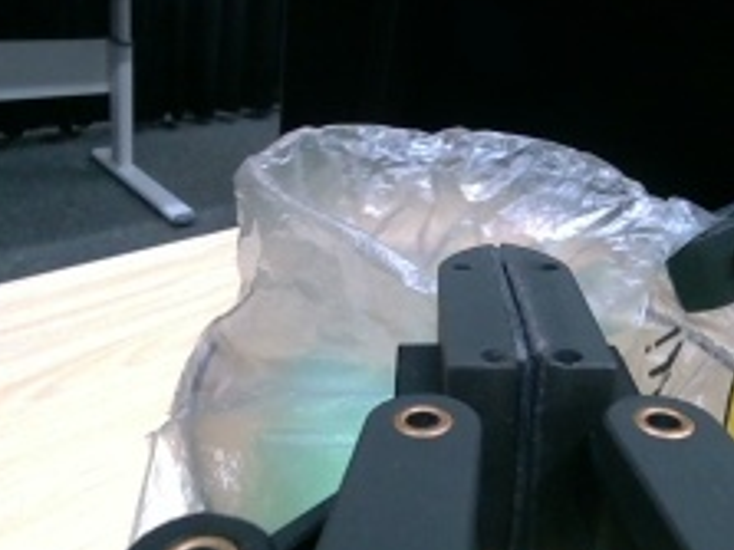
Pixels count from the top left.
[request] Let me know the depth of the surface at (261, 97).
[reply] 286.7 centimeters
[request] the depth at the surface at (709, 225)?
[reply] 21.3 centimeters
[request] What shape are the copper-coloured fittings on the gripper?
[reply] Round rings
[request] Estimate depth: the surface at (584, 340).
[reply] 8.6 centimeters
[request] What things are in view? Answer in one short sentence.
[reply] A black gripper, a clear plastic bag, a light wooden tabletop, a grey metal stand leg, a dark carpet and a black backdrop are in view.
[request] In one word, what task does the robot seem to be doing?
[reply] Bagging
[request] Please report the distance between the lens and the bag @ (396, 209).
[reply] 20.1 centimeters
